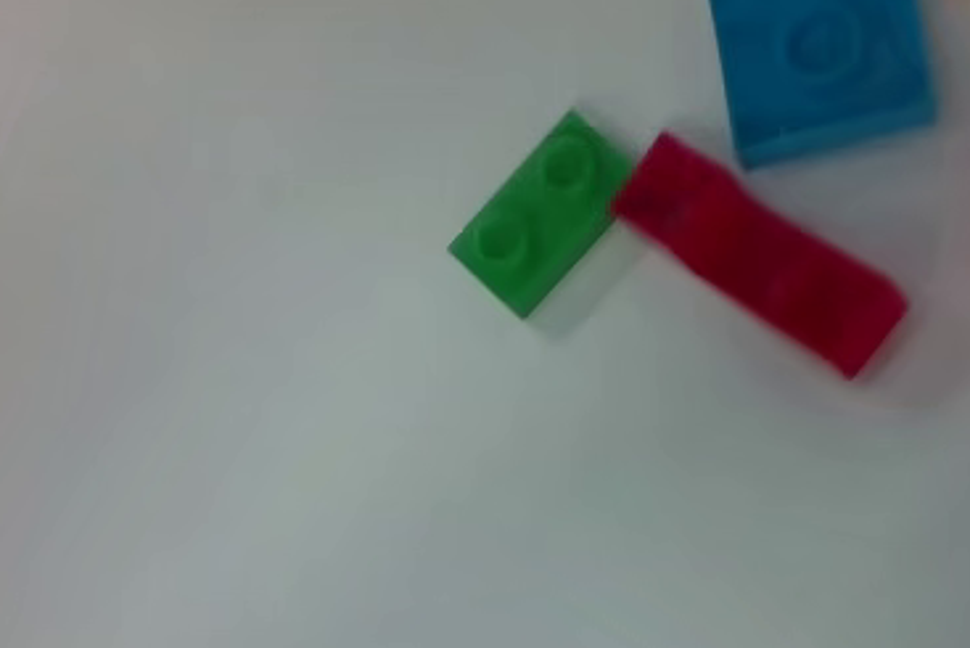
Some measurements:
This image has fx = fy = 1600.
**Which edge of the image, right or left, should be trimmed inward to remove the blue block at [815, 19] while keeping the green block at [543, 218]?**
right

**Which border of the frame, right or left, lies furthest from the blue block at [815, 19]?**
left

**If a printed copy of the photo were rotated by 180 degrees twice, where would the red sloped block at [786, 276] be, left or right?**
right

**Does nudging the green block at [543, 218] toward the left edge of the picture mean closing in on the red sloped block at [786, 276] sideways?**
no

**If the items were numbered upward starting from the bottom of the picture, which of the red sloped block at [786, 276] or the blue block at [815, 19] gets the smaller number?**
the red sloped block

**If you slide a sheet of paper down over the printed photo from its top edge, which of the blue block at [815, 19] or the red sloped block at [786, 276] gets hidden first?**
the blue block

